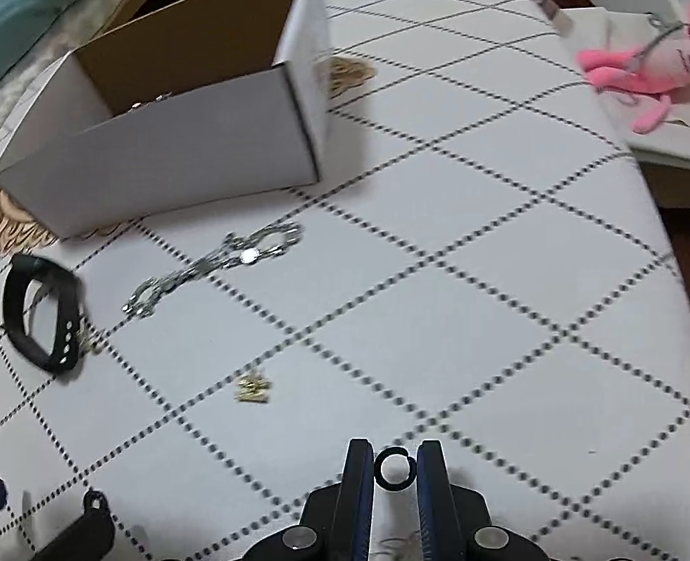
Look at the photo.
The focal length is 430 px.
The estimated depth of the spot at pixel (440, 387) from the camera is 6 in.
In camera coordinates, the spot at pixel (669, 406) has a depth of 5 in.
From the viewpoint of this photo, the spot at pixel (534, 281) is 7 in away.
